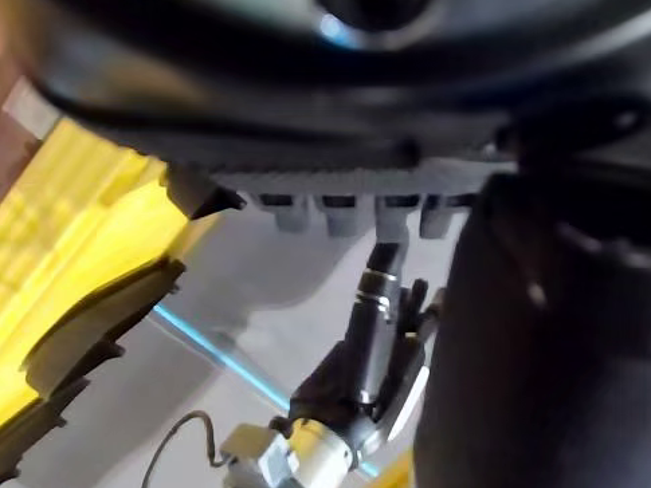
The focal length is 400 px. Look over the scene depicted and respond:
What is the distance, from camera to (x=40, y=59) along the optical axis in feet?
0.182

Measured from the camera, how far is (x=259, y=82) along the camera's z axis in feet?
0.165

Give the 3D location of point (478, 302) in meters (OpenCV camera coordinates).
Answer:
(0.021, 0.008, 0.052)

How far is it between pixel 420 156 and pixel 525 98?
0.015 metres

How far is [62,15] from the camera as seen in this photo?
5.0cm

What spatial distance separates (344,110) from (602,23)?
0.029m

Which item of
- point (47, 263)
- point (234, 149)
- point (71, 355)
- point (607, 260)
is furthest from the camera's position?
point (71, 355)

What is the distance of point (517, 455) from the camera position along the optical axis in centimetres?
4.7

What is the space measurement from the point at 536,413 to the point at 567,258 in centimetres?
1.9

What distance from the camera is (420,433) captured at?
0.065 metres

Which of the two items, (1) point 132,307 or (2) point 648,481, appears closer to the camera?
(2) point 648,481

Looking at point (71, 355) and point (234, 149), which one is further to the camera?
point (71, 355)

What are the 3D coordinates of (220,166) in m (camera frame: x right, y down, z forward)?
(-0.017, -0.013, 0.070)

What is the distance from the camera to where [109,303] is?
47.5cm

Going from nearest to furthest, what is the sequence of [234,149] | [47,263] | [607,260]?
[607,260] → [234,149] → [47,263]

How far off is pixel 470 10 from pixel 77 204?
1.033 ft

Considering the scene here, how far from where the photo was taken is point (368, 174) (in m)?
0.067

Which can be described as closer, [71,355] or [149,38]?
[149,38]

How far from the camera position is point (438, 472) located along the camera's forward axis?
6.0cm

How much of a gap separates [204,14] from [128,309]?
0.493m

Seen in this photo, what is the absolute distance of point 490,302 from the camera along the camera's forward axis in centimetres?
5.0

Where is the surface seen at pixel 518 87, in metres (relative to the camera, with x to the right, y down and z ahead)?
(0.022, -0.018, 0.045)

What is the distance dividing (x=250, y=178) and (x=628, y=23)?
0.194 feet
